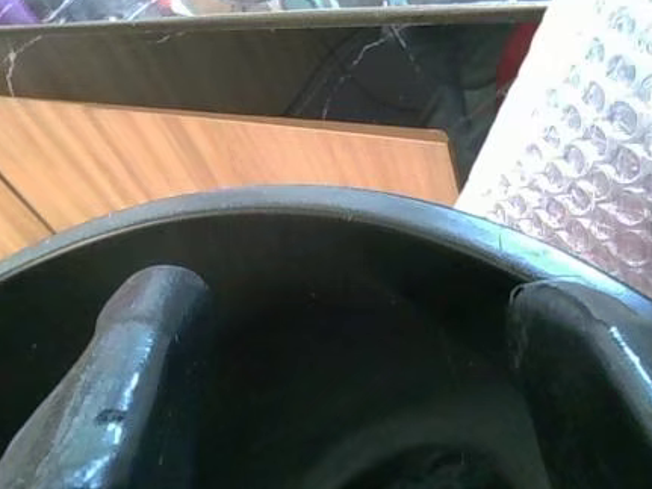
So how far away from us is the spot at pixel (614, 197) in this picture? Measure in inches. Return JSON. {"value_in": 6.2}
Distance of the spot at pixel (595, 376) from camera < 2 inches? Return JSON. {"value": false}
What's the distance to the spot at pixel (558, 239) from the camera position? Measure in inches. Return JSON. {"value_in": 7.1}
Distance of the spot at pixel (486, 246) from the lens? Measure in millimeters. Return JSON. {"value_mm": 129}
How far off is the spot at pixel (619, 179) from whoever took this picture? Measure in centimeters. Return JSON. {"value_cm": 15.4}
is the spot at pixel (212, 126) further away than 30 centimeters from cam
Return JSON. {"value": true}
